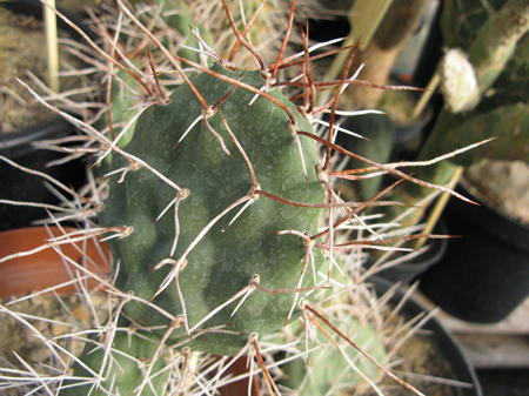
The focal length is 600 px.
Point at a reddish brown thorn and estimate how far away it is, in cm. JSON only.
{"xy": [384, 168], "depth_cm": 19.6}
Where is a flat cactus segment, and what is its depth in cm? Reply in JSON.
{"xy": [206, 202], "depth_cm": 21.2}
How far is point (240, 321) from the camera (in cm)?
22.1
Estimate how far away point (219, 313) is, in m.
0.225
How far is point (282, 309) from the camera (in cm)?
21.9
